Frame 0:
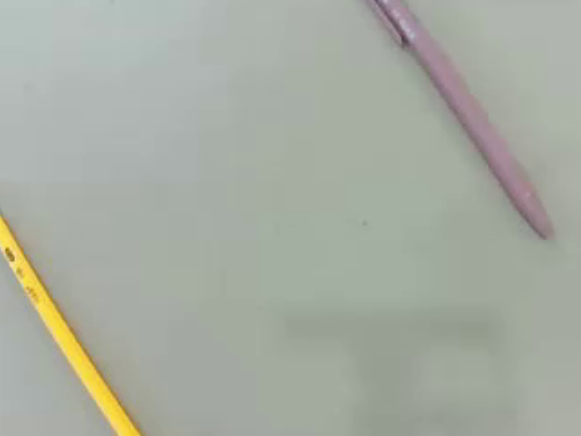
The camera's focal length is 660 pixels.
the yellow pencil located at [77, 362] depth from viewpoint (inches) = 10.0
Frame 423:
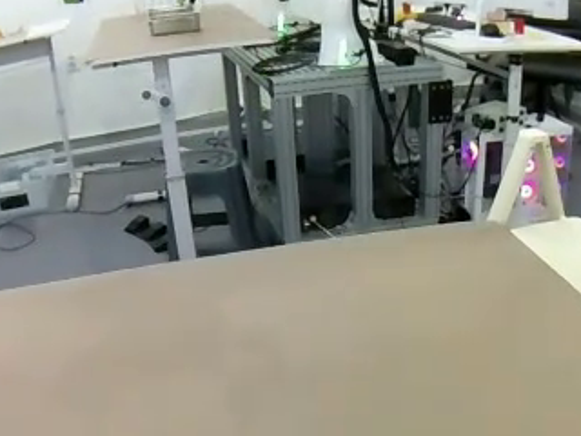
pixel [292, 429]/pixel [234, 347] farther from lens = pixel [234, 347]
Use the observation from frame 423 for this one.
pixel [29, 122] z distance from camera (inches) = 138.7
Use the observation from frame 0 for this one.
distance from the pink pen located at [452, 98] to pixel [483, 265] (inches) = 2.7
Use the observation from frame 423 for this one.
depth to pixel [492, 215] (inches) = 46.4
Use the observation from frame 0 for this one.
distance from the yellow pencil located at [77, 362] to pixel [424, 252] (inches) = 5.7
